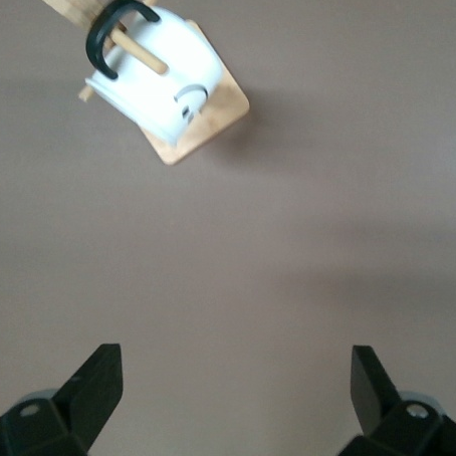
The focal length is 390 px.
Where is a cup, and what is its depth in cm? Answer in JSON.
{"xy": [163, 103], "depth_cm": 32.0}
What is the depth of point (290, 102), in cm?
59.8
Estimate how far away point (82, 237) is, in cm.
63.4
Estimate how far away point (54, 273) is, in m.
0.64
